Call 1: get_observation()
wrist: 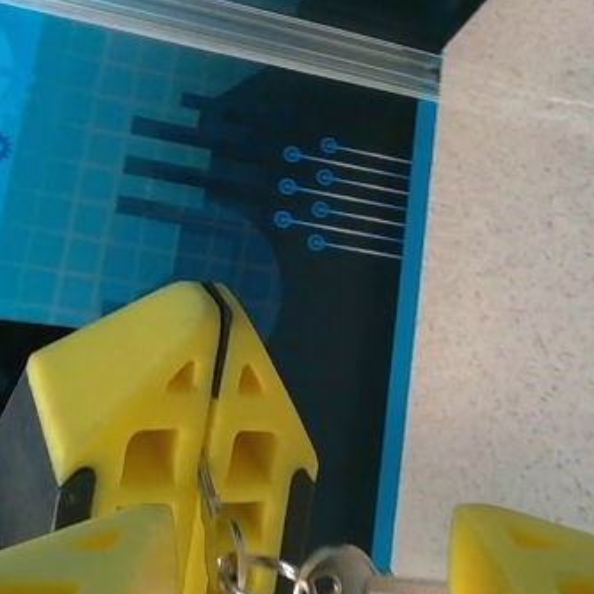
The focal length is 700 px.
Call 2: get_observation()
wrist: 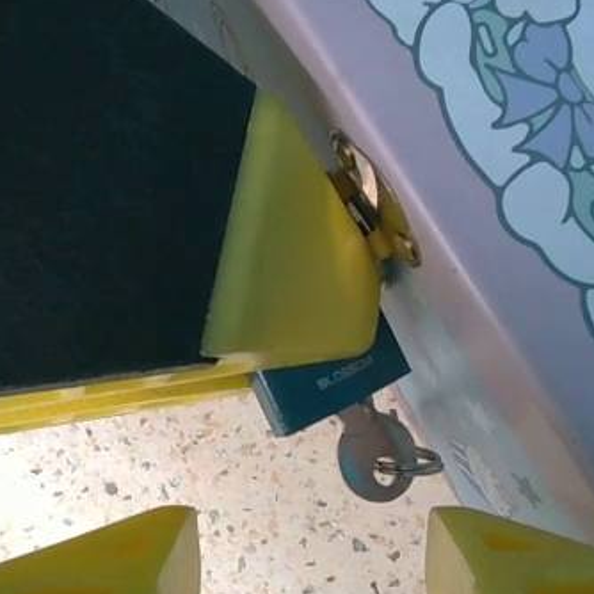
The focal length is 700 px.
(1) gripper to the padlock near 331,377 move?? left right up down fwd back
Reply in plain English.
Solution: I can touch the padlock near 331,377 with my fingertips by moving 0.003 m right, 0.012 m up and 0.021 m forward.
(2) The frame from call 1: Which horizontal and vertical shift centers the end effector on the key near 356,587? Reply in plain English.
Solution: Pointing the fingers straight at the key near 356,587 calls for a shift of 0.008 m right and 0.030 m down.
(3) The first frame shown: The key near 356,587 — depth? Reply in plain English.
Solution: From the lens, the key near 356,587 is about 0.122 m away.
